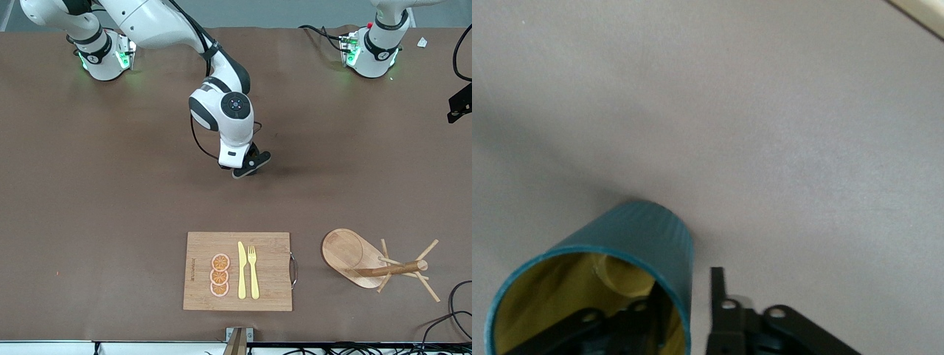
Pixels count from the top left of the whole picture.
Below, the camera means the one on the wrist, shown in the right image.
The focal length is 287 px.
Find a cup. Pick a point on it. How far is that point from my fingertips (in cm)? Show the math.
Where the fingertips would meet: pixel (690, 282), depth ≈ 16.4 cm
Cup: pixel (630, 237), depth ≈ 13.7 cm
Forward = object depth - fingertip depth = 13.7 - 16.4 = -2.7 cm
Right of the fingertips ≈ -2.7 cm
Down from the fingertips ≈ -3.2 cm
Straight-line distance = sqrt(forward^2 + right^2 + down^2) = sqrt((-2.7)^2 + (-2.7)^2 + (-3.2)^2) = 5.0 cm
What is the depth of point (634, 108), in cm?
19.4
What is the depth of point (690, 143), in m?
0.198
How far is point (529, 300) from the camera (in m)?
0.142
